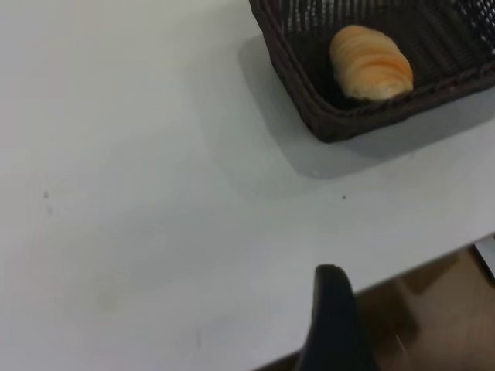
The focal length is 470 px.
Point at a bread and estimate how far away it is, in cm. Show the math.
Location: (370, 63)
Endpoints: (334, 70), (403, 54)
Size in the image = sqrt((403 - 334)^2 + (70 - 54)^2) = 71 px
True size ≈ 6.9 cm
Distance = focal length * true size / size in the image = 470 * 6.9 / 71 = 45.7 cm
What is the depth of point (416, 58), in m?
0.554
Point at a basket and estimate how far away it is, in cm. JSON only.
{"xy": [310, 101], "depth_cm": 41.2}
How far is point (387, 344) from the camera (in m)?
1.238
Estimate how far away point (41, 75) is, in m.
0.544
